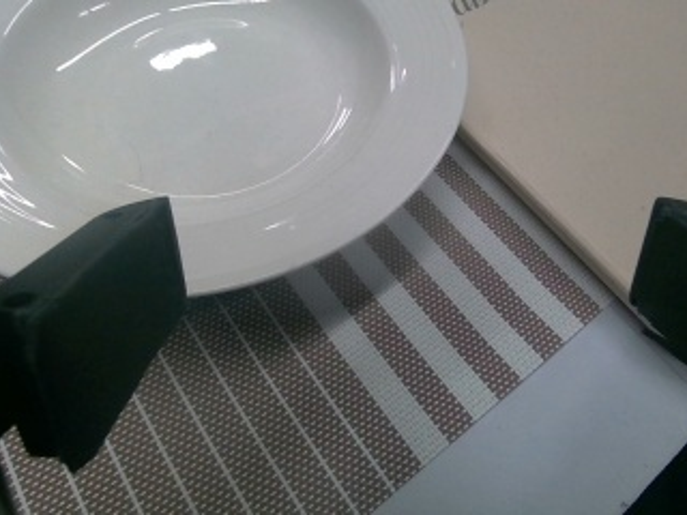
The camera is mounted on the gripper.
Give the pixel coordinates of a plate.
(202, 119)
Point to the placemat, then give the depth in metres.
(353, 363), 0.162 meters
